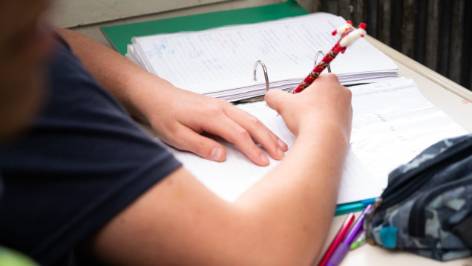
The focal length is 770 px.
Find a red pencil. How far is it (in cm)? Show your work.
Position in the image: (333, 52)
Endpoints: (294, 93), (361, 23)
Span in the image = sqrt((361 - 294)^2 + (93 - 23)^2) = 97 px
Real span: about 9.0 cm
Depth = focal length * real span / span in the image = 770 * 9.0 / 97 = 71.4 cm
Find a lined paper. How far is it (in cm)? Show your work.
Position in the image: (251, 44)
Endpoints: (130, 58), (389, 58)
Span in the image = 389 - 130 = 259 px
Real span: about 30.2 cm
Depth = focal length * real span / span in the image = 770 * 30.2 / 259 = 89.8 cm
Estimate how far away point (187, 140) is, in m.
0.721
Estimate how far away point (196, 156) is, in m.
0.722
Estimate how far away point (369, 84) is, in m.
0.831
